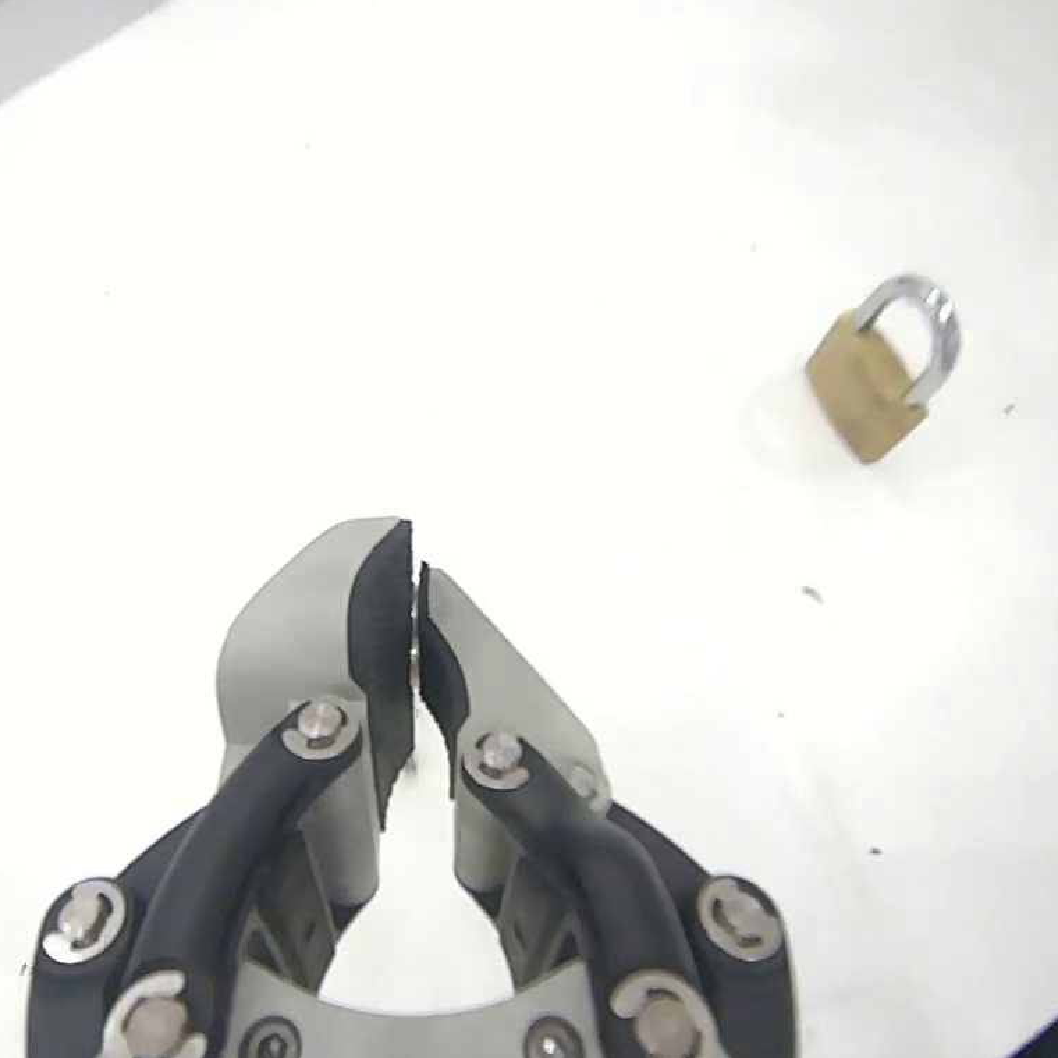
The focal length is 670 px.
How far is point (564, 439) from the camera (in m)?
0.256
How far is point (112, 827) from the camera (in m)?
0.242
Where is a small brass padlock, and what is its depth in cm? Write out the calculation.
Location: (869, 398)
Opposite edges: (846, 313), (926, 403)
Size in pixels = √((926 - 846)² + (403 - 313)²) = 120 px
True size ≈ 3.9 cm
Depth = focal length × true size / size in pixels = 670 × 3.9 / 120 = 21.8 cm
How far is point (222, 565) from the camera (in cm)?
26.3
